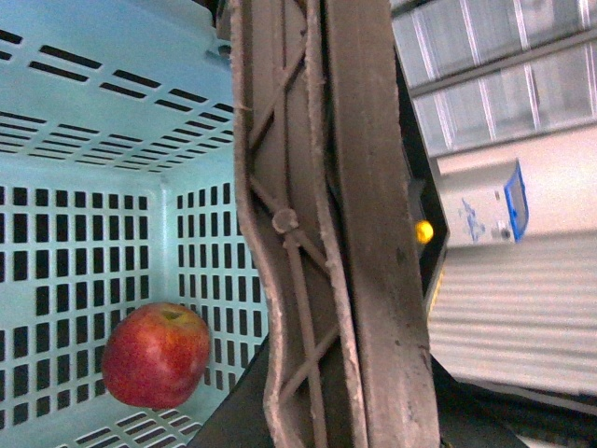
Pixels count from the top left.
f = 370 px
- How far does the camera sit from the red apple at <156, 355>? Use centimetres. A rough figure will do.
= 28
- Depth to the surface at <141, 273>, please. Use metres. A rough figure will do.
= 0.33
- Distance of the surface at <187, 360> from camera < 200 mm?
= No
